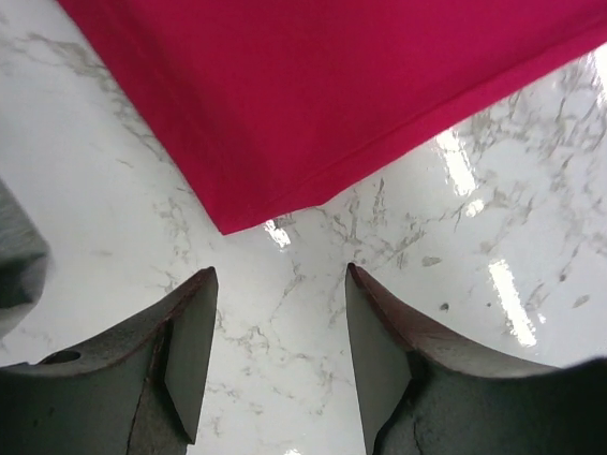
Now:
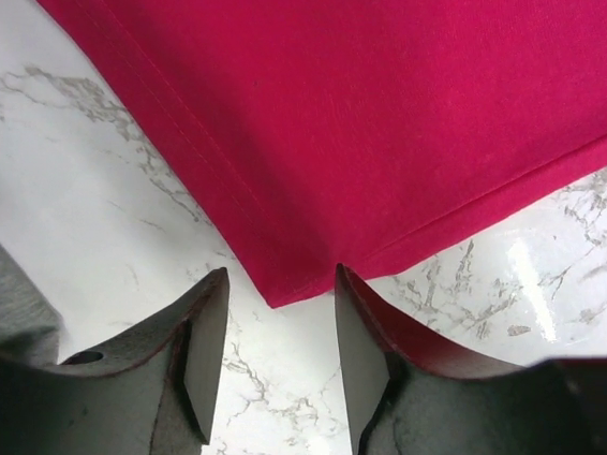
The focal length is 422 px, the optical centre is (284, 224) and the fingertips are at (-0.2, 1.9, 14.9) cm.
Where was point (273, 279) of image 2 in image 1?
[223, 210]
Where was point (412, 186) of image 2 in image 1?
[328, 126]
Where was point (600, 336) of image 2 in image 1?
[499, 266]
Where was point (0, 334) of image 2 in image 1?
out of view
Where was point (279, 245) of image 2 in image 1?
[227, 180]
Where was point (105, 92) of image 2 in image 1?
[89, 54]
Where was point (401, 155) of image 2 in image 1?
[322, 100]
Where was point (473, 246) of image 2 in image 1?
[384, 183]
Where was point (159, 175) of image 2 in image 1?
[130, 121]
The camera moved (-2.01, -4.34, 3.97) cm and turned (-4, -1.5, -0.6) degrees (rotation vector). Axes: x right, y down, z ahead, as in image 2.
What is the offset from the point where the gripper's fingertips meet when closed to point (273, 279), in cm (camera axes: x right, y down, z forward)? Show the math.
Same point in image 1: (223, 210)
Lens distortion: small
Without the rotation = (223, 210) rotated by (4, 1.5, 0.6) degrees = (234, 180)
Parallax in y = 180 − 279 = -99 px
Pixels from centre = 180 − 224 = -44 px
Depth = (focal length × move down − pixels from centre × move ahead) / parallax = (422 × (-4.34) − (-44) × 3.97) / (-99) = (-1831.48 − (-174.68)) / (-99) = -1656.8 / (-99) = 16.7 cm
Right of the camera = (x − centre x) × depth / focal length = (273 − 284) × 16.7 / 422 = -0.4 cm
Down from the camera = (y − centre y) × depth / focal length = (279 − 224) × 16.7 / 422 = 2.2 cm
From the fingertips = (right, down, depth) − fingertips = (-0.4, 2.2, 16.7) − (-0.2, 1.9, 14.9) = (-0.2, 0.3, 1.8) cm
If I closed now, would that point be between the fingertips? maybe
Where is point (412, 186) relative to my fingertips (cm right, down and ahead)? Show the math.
Same point in image 1: (328, 126)
Lens distortion: small
Without the rotation = (328, 126) rotated by (4, 1.5, 0.6) degrees = (341, 95)
Parallax in y = 95 − 186 = -91 px
Pixels from centre = 95 − 224 = -129 px
Depth = (focal length × move down − pixels from centre × move ahead) / parallax = (422 × (-4.34) − (-129) × 3.97) / (-91) = (-1831.48 − (-512.13)) / (-91) = -1319.35 / (-91) = 14.5 cm
Right of the camera = (x − centre x) × depth / focal length = (412 − 284) × 14.5 / 422 = 4.4 cm
Down from the camera = (y − centre y) × depth / focal length = (186 − 224) × 14.5 / 422 = -1.3 cm
From the fingertips = (right, down, depth) − fingertips = (4.4, -1.3, 14.5) − (-0.2, 1.9, 14.9) = (4.6, -3.2, -0.4) cm
If I closed now, would that point be between the fingertips? no
